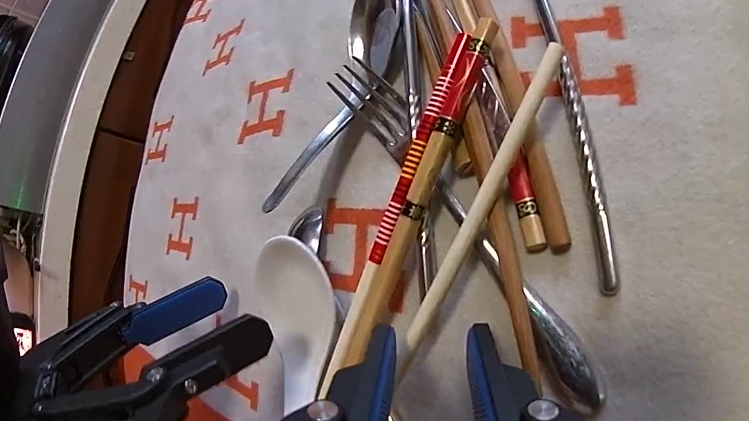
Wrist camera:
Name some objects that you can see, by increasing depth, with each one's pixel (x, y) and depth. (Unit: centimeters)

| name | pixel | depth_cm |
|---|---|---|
| wooden chopstick | [447, 105] | 12.8 |
| white plastic spoon | [294, 294] | 15.6 |
| metal fork | [383, 114] | 16.2 |

